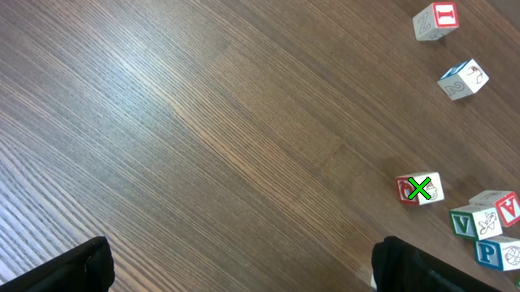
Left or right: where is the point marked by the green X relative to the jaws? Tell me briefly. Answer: Pretty sure it's right.
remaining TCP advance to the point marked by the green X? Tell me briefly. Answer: 170 mm forward.
